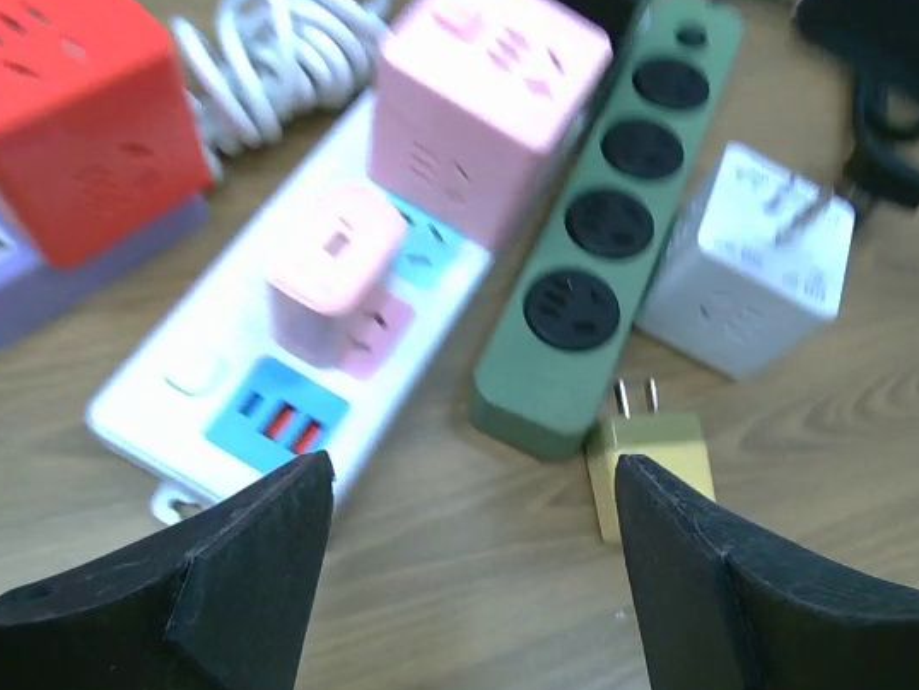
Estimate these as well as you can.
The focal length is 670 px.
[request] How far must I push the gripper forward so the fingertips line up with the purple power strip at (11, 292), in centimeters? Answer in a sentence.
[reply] The gripper's remaining advance to be level with the purple power strip at (11, 292) is 7.7 cm.
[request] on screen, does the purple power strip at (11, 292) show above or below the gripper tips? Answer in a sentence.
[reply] In the image, the purple power strip at (11, 292) is above the gripper tips.
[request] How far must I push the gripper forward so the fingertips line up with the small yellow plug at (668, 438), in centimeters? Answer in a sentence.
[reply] The gripper's remaining advance to be level with the small yellow plug at (668, 438) is 6.1 cm.
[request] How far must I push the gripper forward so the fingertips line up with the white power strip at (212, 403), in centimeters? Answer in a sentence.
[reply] The gripper's remaining advance to be level with the white power strip at (212, 403) is 4.8 cm.
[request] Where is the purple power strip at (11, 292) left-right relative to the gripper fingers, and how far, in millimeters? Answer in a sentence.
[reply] For the fingers to line up with the purple power strip at (11, 292), the hand should shift 150 mm left.
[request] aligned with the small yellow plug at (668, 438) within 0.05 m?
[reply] No.
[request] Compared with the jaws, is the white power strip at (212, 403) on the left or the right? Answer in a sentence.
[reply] The white power strip at (212, 403) lies to the gripper's left.
